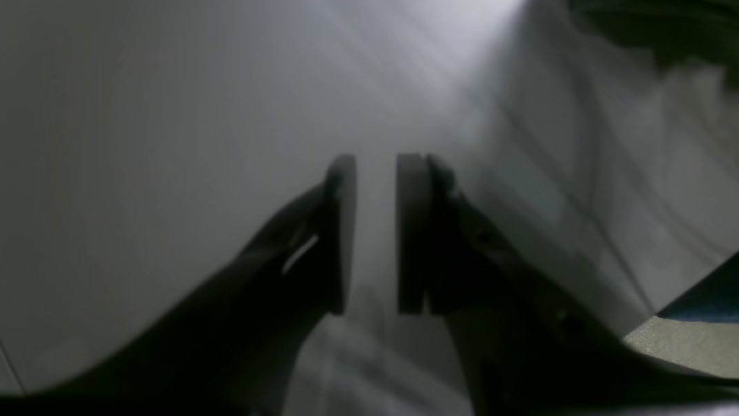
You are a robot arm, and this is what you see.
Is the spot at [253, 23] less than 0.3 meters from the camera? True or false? True.
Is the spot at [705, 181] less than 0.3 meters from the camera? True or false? True.
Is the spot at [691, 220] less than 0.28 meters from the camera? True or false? True.
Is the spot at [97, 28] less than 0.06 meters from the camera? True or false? False.
